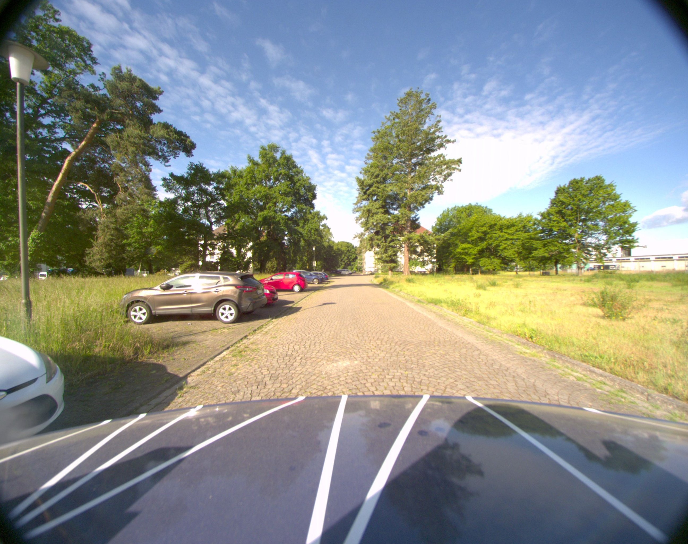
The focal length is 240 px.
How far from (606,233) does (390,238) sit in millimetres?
24164

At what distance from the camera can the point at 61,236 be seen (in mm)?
21966

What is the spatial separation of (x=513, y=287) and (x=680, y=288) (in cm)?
839

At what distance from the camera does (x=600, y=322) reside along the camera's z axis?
7065mm

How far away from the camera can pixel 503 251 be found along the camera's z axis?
37001 millimetres

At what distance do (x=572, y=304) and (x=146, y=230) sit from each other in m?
58.9

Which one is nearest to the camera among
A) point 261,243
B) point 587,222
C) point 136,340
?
point 136,340

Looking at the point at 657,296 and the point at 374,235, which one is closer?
the point at 657,296

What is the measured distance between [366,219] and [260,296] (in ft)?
132

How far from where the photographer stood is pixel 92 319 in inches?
188

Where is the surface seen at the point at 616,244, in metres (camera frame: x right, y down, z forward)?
(27.60, -3.05, 24.54)

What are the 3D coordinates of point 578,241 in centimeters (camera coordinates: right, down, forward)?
(2708, -382, 2804)

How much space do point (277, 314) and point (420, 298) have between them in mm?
7285

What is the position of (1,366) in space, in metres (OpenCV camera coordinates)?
(-3.33, 0.89, 2.34)

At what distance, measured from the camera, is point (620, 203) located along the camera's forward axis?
2476 centimetres

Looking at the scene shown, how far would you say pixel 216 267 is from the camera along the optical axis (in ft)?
148

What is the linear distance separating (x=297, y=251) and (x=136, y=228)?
1274 inches

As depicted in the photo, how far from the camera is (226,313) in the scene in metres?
7.27

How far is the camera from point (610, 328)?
251 inches

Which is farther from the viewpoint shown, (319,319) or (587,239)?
(587,239)

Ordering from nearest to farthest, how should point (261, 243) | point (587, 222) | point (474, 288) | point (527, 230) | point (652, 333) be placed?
1. point (652, 333)
2. point (474, 288)
3. point (587, 222)
4. point (527, 230)
5. point (261, 243)

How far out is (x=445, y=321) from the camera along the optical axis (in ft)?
25.9

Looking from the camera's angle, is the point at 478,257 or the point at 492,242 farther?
the point at 478,257
